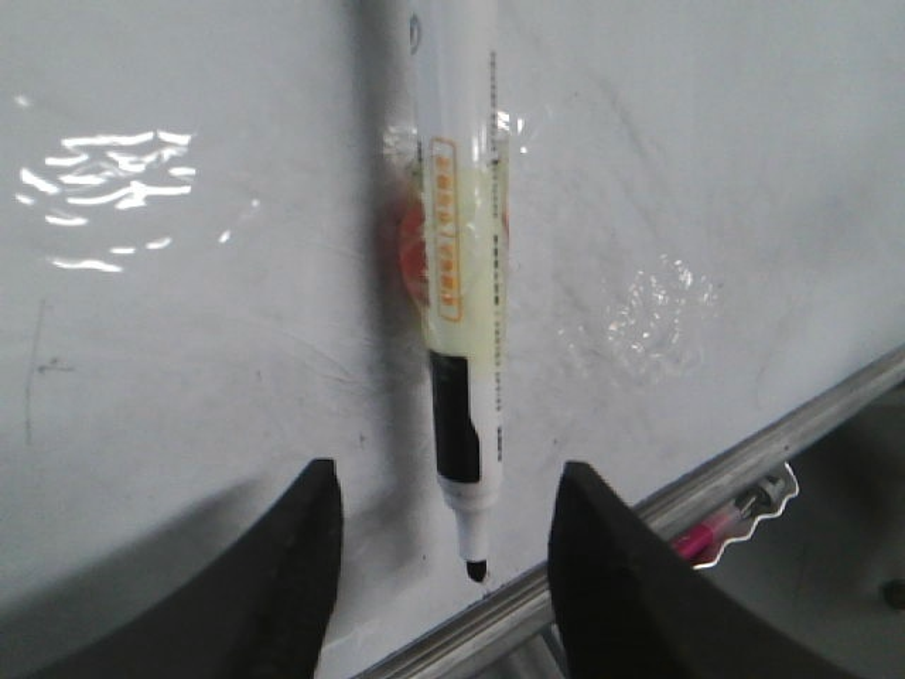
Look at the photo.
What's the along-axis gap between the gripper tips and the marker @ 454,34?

About 0.032 metres.

